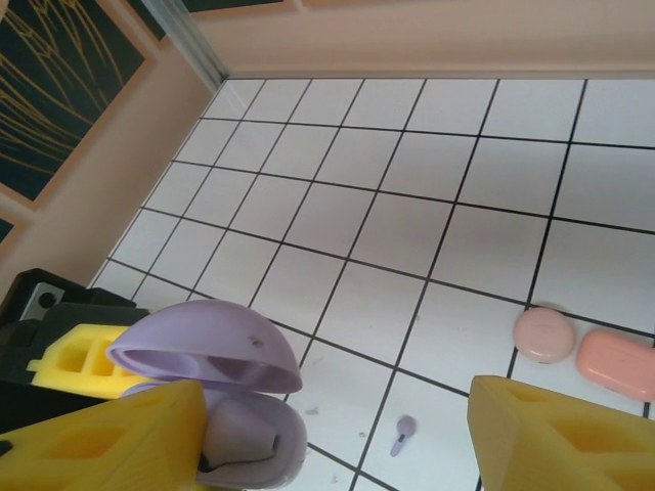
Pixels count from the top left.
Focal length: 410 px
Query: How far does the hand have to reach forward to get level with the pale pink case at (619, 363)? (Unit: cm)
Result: 17.8
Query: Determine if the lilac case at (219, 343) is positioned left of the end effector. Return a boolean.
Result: true
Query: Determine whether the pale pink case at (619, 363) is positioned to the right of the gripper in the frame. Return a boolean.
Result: true
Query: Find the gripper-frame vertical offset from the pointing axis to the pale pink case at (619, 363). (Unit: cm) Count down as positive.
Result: 15.1
